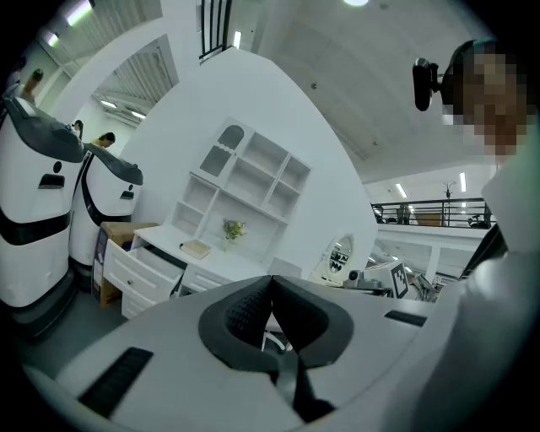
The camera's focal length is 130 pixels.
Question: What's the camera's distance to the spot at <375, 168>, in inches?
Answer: 168.4 inches

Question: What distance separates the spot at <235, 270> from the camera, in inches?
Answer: 35.2 inches

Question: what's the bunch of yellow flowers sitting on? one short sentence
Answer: The flowers are on the white desk.

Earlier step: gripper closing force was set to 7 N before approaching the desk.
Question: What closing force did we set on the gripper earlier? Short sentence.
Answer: The gripper closing force was set to 7 N.

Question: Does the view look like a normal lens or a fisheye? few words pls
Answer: Fisheye, with dark corners.

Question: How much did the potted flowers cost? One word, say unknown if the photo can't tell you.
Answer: Unknown

